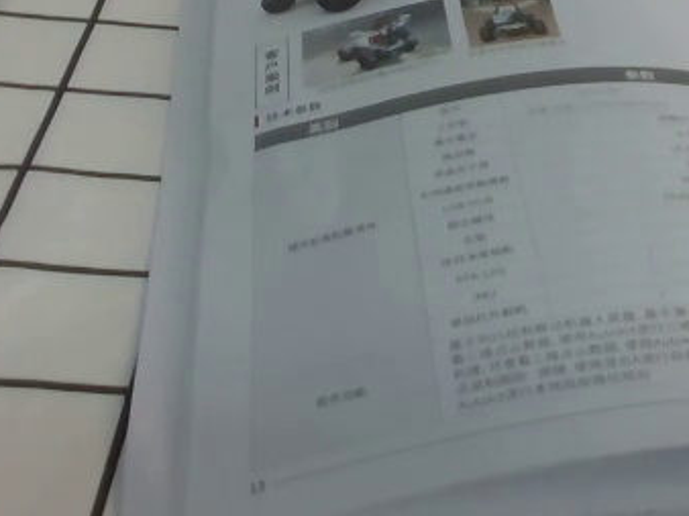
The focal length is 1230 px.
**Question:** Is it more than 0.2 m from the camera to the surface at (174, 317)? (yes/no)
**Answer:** Yes.

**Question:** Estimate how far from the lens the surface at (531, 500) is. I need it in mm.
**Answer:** Approx. 275 mm.

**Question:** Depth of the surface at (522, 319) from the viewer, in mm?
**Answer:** Approx. 287 mm.

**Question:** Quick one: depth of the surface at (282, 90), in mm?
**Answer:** Approx. 377 mm.

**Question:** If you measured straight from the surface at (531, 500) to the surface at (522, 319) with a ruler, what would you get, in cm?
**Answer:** Approx. 4.1 cm.

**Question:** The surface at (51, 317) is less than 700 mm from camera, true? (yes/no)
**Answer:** Yes.

